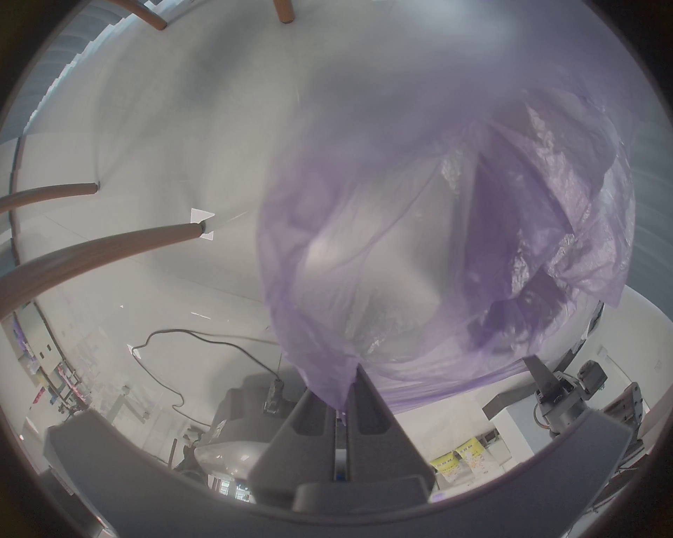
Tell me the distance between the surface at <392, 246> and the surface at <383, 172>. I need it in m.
0.104 metres.
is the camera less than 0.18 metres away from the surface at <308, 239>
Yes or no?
No.
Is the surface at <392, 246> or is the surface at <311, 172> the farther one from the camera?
The surface at <392, 246>.
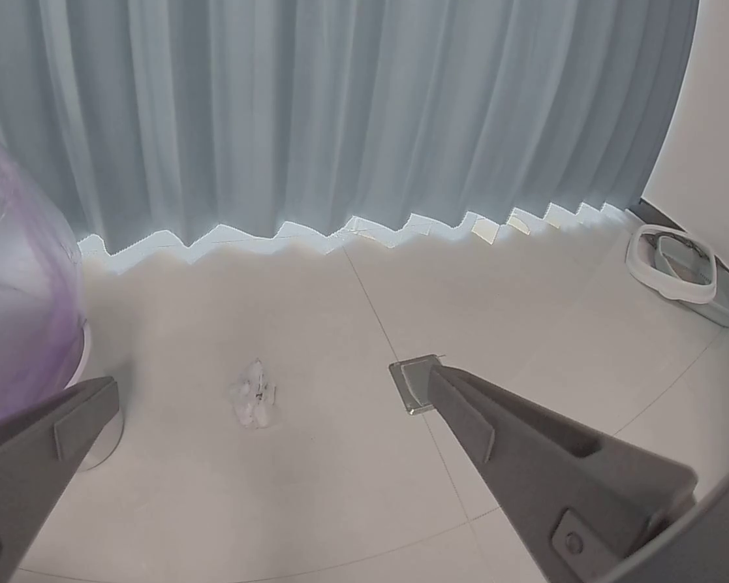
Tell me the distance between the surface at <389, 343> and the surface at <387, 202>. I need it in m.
0.420 metres.
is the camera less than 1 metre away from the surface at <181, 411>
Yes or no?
Yes.
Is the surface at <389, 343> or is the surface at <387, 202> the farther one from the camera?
The surface at <387, 202>.
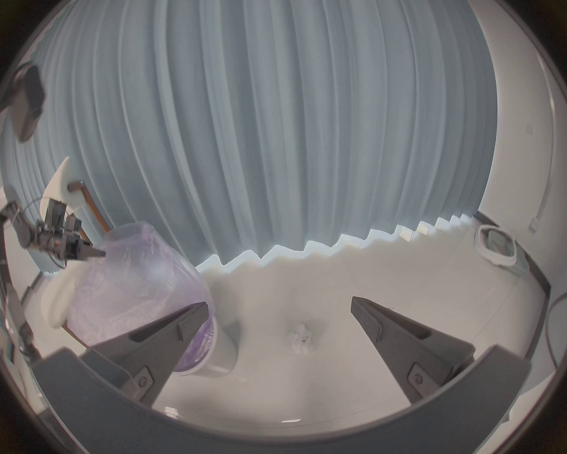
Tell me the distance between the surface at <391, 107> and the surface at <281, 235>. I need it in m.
0.824 metres.
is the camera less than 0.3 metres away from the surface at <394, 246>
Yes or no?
No.
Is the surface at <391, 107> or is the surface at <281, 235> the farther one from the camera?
The surface at <281, 235>.
